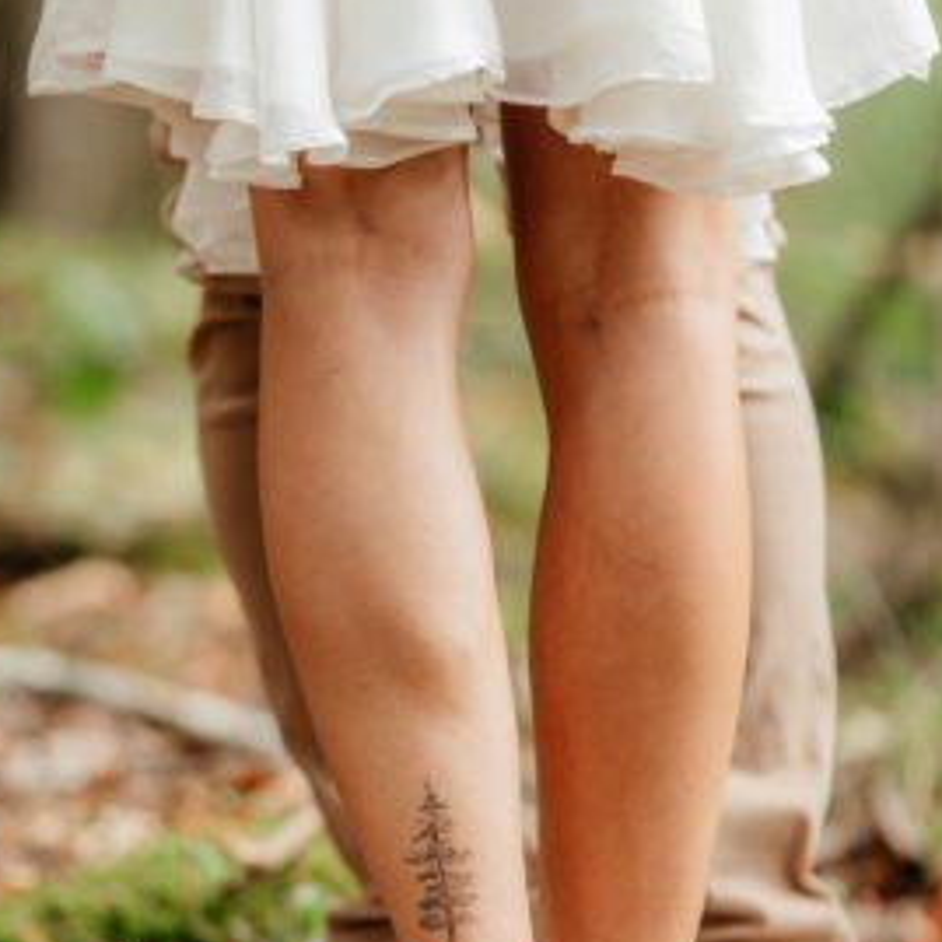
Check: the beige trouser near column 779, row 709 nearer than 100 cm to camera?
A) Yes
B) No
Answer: B)
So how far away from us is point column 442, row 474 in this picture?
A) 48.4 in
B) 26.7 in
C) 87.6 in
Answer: A)
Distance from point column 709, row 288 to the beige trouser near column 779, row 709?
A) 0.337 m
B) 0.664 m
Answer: A)
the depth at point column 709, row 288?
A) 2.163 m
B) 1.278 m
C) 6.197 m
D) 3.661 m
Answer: B)
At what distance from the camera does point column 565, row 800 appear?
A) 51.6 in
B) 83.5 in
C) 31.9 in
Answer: A)
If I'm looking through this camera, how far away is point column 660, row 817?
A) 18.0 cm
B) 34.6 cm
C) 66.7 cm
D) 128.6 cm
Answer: D)
